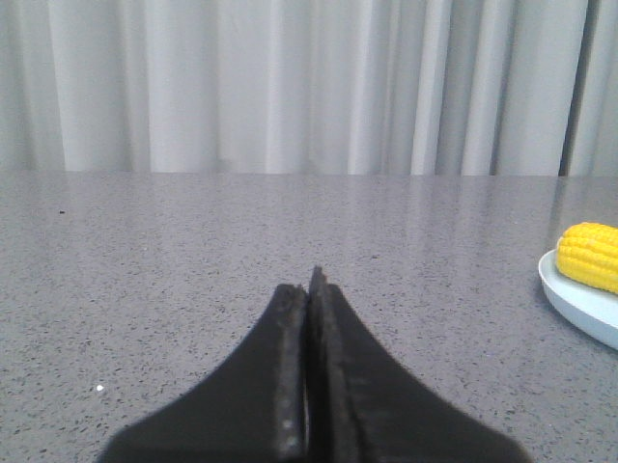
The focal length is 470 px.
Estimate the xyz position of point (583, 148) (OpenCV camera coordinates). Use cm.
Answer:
(44.5, -10.1, 77.6)

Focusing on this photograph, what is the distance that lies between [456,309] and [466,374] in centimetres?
7.7

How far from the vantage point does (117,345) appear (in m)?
0.29

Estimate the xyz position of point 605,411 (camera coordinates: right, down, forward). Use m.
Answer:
(0.152, 0.104, 0.245)

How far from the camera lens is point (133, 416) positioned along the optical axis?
23.6 centimetres

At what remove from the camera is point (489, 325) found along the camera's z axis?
324 mm

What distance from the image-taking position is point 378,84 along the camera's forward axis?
0.72 meters

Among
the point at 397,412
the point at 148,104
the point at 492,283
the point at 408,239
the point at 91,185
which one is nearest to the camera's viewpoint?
the point at 397,412

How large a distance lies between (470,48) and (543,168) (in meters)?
0.23

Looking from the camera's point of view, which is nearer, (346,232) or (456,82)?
(346,232)

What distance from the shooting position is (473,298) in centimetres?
36.0

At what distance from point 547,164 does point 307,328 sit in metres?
0.78

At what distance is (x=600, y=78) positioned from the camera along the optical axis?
2.428ft

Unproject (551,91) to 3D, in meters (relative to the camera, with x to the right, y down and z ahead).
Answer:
(0.378, -0.186, 0.745)

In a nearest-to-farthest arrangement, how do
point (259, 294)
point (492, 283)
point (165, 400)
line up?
point (165, 400), point (259, 294), point (492, 283)

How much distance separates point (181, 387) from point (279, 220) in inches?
11.27

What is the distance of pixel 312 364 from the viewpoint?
0.329 ft

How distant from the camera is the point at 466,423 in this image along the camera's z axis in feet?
0.21

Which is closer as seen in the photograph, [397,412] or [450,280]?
[397,412]

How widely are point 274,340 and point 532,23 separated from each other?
31.12 inches

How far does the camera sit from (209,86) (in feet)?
2.40

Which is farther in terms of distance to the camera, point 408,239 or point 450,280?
point 408,239

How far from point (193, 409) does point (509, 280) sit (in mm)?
376
